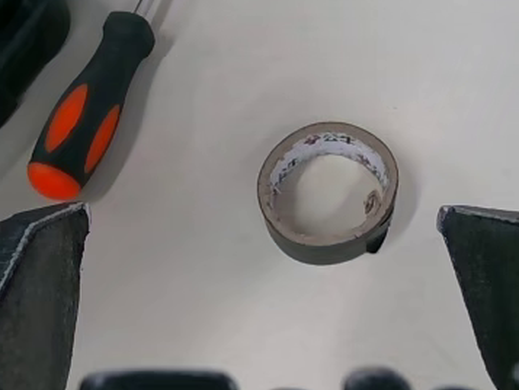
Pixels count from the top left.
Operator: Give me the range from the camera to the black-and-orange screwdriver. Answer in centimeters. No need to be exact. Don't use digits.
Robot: twenty-three centimetres
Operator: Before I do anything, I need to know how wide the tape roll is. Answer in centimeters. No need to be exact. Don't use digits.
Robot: five centimetres
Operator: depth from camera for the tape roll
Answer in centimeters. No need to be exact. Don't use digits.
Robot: twenty-two centimetres
